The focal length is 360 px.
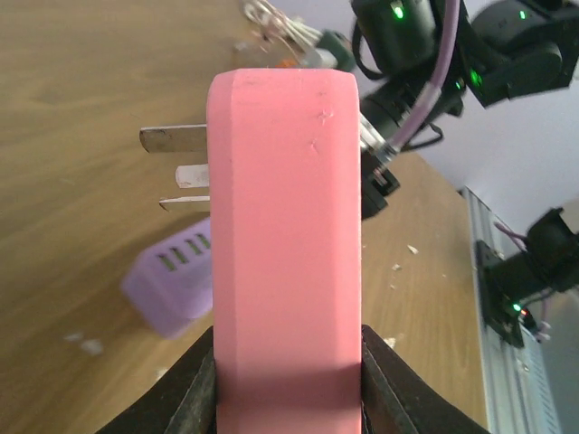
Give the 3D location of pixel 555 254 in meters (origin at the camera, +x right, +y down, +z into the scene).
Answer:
(0.344, 0.043, 0.451)

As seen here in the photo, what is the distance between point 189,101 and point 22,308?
0.820ft

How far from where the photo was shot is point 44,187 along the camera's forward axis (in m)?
0.217

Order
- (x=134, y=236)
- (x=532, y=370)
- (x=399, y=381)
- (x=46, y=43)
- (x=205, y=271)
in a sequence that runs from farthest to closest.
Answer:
1. (x=532, y=370)
2. (x=46, y=43)
3. (x=134, y=236)
4. (x=205, y=271)
5. (x=399, y=381)

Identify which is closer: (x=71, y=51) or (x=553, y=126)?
(x=71, y=51)

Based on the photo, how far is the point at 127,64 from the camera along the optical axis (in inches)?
13.22

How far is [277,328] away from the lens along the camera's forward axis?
0.242ft

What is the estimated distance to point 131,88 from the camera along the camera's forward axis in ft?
1.048

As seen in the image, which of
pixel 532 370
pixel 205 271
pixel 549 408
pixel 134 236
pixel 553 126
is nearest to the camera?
pixel 205 271

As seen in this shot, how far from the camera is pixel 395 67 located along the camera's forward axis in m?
0.276

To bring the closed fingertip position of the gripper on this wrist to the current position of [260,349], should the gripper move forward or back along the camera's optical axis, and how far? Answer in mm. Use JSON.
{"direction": "back", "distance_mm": 22}

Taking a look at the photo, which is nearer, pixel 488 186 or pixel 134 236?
pixel 134 236

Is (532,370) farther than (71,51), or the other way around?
(532,370)

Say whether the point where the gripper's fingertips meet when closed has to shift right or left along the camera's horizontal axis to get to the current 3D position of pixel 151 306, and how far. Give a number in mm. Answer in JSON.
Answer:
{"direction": "left", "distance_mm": 78}

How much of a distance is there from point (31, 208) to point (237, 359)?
0.195m

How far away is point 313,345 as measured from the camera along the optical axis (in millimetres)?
74

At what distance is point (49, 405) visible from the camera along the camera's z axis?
0.159 m

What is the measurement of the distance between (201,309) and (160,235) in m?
0.075

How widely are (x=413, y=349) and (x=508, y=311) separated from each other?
0.809ft

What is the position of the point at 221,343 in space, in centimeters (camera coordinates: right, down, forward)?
(-1.4, 2.6, 7.5)

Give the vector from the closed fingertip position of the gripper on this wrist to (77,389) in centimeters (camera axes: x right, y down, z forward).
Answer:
(-10.2, 4.7, 7.4)

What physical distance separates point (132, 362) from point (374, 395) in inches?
6.46

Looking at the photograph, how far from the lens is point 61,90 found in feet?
0.886

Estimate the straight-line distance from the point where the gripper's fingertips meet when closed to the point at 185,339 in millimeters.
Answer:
141

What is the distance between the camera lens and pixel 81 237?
0.700 ft

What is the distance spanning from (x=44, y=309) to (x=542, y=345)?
637 mm

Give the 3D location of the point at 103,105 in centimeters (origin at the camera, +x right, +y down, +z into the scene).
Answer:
(-15.0, -9.4, 28.7)
